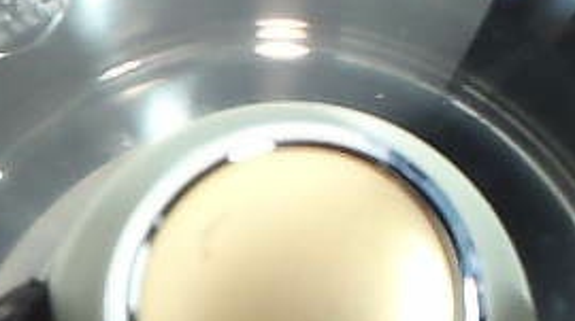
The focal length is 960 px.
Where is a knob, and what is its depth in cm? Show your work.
Position in the image: (301, 313)
Endpoints: (135, 312), (463, 312)
Size in pixels = 463 − 135 = 328 px
Actual size ≈ 3.9 cm
Distance from the camera = focal length × actual size / size in pixels = 960 × 3.9 / 328 = 11.4 cm
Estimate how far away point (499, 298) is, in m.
0.130
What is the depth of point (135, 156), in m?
0.133
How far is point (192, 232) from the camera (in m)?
0.117
